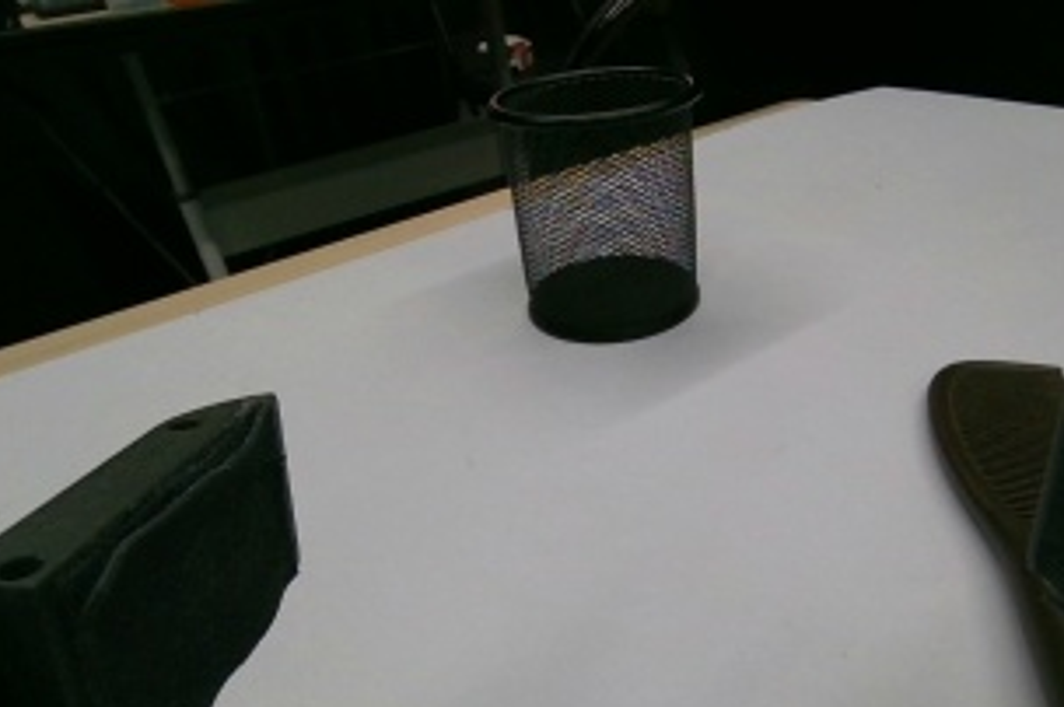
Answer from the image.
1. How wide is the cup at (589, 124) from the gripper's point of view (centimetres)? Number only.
7.6
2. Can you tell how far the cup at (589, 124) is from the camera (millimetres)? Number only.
285
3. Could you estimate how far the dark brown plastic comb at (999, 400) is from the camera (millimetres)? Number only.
270
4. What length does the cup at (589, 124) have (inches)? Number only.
4.9
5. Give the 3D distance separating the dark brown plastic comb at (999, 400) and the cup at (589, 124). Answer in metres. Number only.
0.180
